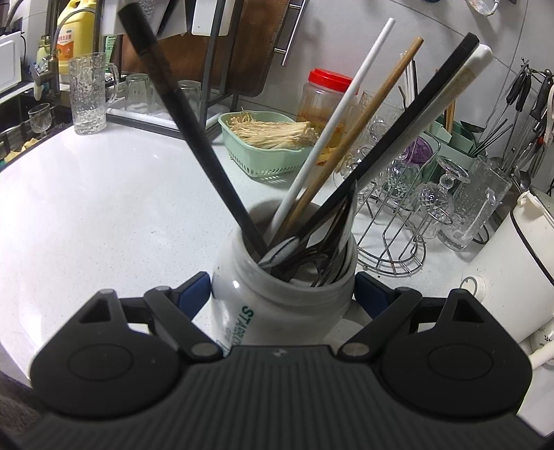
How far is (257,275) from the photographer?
0.332ft

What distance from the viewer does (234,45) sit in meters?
0.39

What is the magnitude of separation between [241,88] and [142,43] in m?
0.42

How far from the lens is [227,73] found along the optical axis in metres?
0.41

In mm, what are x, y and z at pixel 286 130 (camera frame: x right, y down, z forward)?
(9, -116, 348)

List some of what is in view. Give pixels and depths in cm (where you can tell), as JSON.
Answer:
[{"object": "wooden chopstick", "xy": [360, 122]}, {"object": "white chopstick", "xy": [332, 125]}, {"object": "white ceramic jar", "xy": [277, 294], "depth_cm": 10.0}, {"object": "white desk", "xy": [104, 215], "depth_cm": 25.7}]

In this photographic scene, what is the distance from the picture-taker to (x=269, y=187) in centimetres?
37.3

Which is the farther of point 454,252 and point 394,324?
point 454,252

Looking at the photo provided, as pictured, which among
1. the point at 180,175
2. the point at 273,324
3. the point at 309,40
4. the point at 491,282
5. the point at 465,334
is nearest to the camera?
the point at 465,334

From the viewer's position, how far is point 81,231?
0.752ft

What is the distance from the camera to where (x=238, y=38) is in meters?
0.39

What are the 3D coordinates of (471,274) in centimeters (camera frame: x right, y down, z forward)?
(27.2, 8.7, 28.1)

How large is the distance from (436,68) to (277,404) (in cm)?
55.0

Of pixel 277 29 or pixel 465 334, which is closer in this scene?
pixel 465 334

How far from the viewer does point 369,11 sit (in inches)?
13.58

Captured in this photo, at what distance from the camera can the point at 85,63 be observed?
0.986ft

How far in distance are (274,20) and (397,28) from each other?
0.23 metres

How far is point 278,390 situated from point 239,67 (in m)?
0.48
